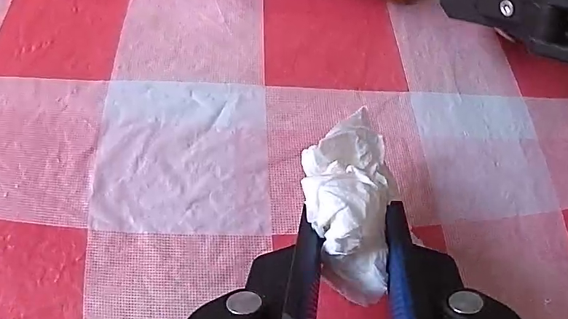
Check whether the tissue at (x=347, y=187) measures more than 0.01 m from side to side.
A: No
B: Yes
B
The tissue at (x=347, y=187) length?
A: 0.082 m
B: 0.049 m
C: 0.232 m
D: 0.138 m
B
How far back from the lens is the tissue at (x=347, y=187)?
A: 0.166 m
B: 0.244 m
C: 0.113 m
C
